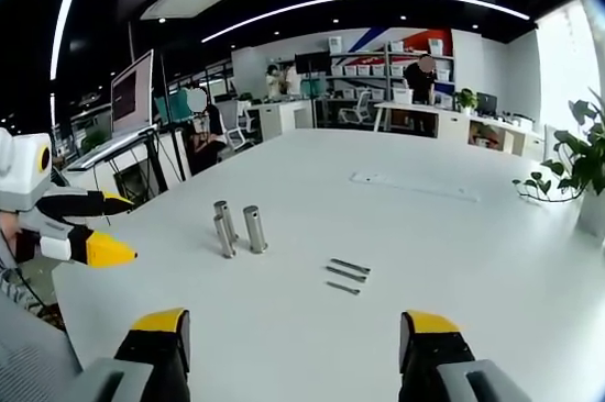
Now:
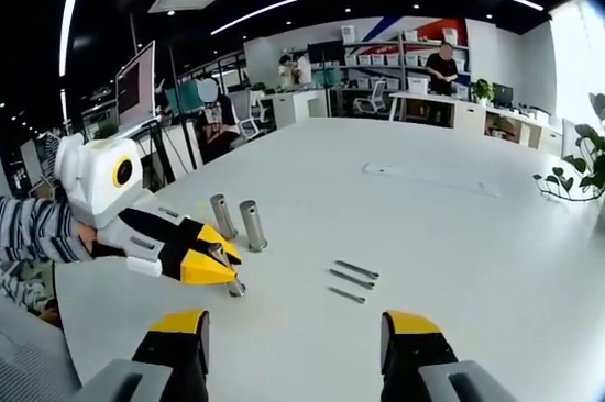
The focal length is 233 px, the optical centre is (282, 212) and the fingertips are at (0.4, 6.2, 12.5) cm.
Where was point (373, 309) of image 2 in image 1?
[366, 302]
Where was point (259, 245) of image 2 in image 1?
[259, 247]
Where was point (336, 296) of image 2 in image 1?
[332, 290]
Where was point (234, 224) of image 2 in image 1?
[236, 229]
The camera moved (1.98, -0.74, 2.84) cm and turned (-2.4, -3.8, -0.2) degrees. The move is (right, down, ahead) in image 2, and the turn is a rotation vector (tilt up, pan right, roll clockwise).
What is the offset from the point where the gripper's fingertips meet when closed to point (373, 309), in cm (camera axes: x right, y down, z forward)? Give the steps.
Same point in image 1: (366, 302)
Lens distortion: too large to triangulate
Estimated depth ≈ 19.3 cm
Right of the camera ≈ 8.5 cm
Down from the camera ≈ 9.1 cm
From the fingertips = (right, down, depth) - fingertips = (8.5, 9.1, 19.3) - (0.4, 6.2, 12.5) = (8.1, 2.9, 6.8) cm
Between the fingers? no
